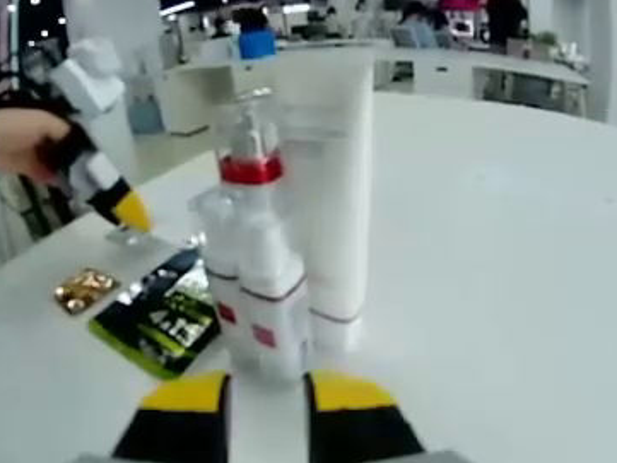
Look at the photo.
Input: The small white bottle near (272,269) less wide than 0.8 inches? Reply YES or NO.
Output: NO
